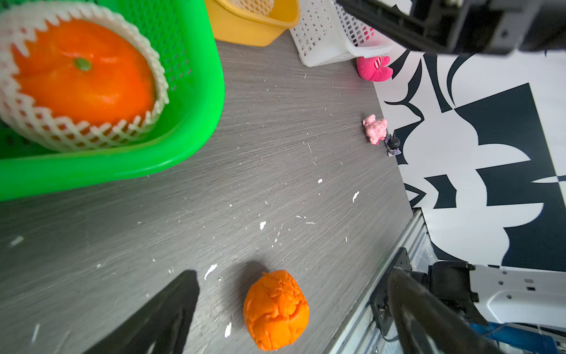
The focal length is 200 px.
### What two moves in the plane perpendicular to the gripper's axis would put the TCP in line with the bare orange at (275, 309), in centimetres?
left by 1.2 centimetres and down by 10.2 centimetres

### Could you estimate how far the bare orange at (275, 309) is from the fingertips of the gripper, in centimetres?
11.3 centimetres

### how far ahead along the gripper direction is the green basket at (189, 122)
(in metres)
0.065 metres

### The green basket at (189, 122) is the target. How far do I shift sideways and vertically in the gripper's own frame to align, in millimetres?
left by 64 millimetres and up by 56 millimetres

